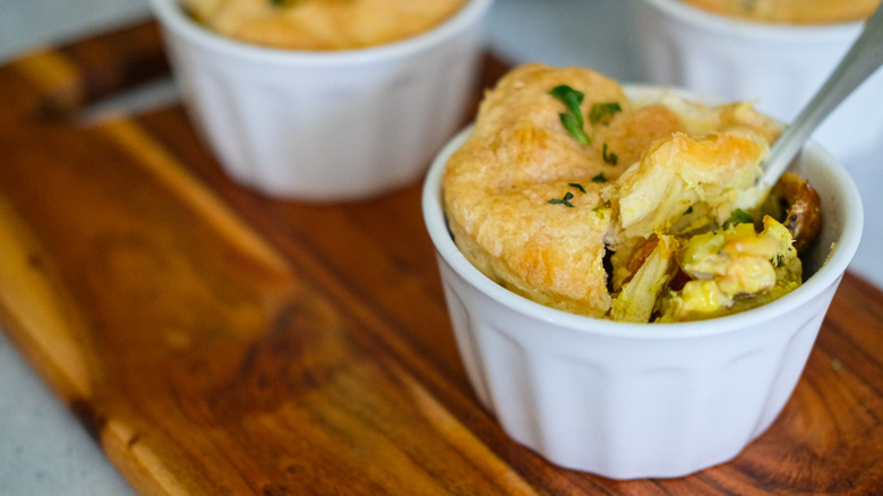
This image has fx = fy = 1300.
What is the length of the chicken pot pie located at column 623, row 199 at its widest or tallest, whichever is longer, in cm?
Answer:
8 cm
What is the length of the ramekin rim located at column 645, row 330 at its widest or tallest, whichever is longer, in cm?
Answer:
9 cm
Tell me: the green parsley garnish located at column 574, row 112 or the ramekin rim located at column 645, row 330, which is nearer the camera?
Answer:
The ramekin rim
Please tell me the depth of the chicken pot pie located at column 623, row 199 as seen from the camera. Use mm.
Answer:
281 mm
